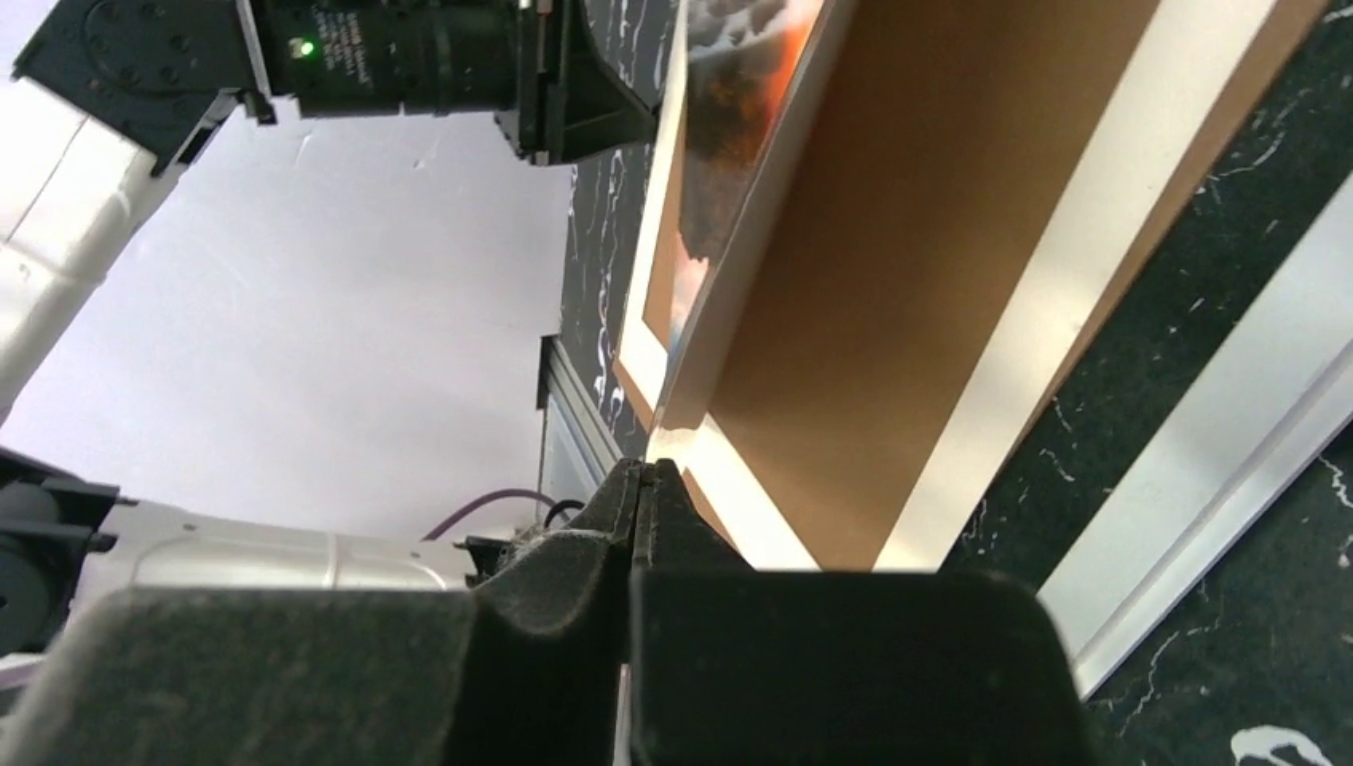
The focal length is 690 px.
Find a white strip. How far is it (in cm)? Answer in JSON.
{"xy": [1200, 31], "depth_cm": 16.6}
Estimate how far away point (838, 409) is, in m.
0.303
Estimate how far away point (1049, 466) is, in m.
0.217
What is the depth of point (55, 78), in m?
0.275
